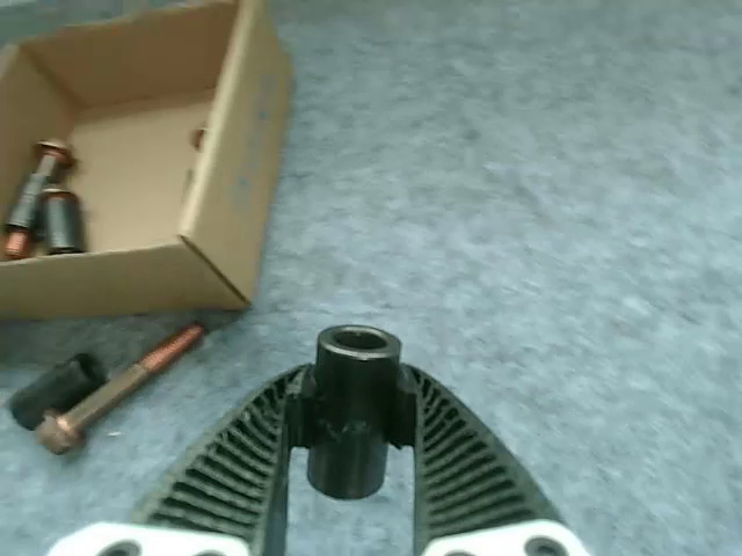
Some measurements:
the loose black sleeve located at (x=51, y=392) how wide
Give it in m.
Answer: 0.019 metres
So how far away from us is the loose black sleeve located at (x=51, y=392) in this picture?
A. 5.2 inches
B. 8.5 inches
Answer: B
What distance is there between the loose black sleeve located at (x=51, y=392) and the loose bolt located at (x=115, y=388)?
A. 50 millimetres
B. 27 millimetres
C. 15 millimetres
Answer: B
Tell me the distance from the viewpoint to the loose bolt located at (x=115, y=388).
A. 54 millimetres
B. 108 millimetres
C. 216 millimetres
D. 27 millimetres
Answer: C
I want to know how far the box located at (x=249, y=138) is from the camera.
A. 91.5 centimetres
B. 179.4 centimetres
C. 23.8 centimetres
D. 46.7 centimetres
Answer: C
